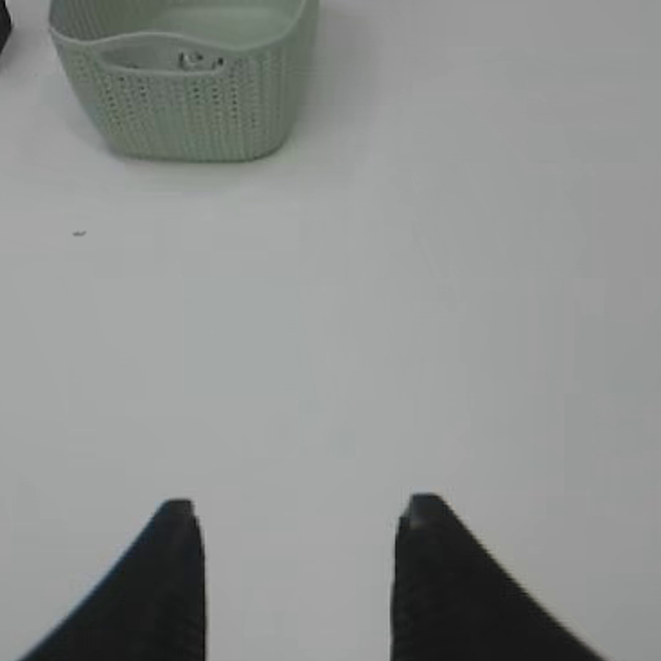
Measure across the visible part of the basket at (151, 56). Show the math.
True span ≈ 14.9 cm
Edges: (58, 51), (311, 51)
Span in pixels = 311 - 58 = 253 px
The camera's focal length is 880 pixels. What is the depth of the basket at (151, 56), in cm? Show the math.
Distance from the camera = focal length × true span / span in pixels = 880 × 14.9 / 253 = 51.8 cm
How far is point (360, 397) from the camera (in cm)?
44.1
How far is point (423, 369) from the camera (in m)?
0.45
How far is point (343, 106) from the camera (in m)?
0.59
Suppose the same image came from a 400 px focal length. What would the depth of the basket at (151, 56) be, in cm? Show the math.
Distance from the camera = focal length × true span / span in pixels = 400 × 14.9 / 253 = 23.6 cm
